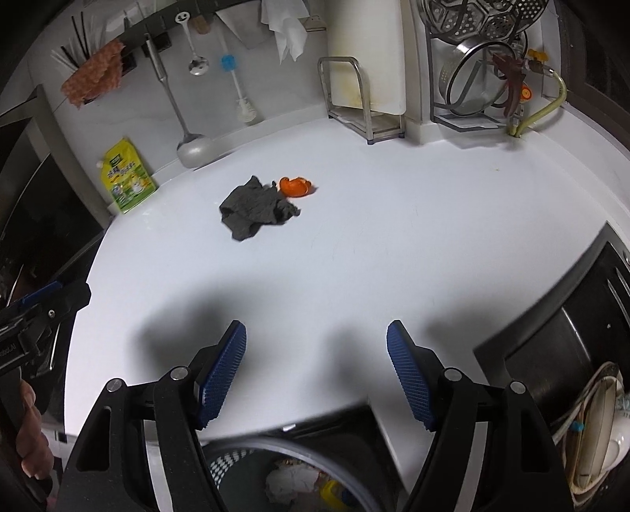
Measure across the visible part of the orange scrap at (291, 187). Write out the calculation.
True span: about 4.7 cm
Opposite edges: (279, 187), (313, 187)
Apparent span = 313 - 279 = 34 px
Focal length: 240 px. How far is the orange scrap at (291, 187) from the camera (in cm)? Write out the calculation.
Depth = focal length * true span / apparent span = 240 * 4.7 / 34 = 33.2 cm
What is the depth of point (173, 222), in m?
0.373
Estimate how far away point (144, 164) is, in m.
0.461
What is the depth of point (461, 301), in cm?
19.1
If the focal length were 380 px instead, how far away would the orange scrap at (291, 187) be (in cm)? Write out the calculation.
Depth = focal length * true span / apparent span = 380 * 4.7 / 34 = 52.5 cm
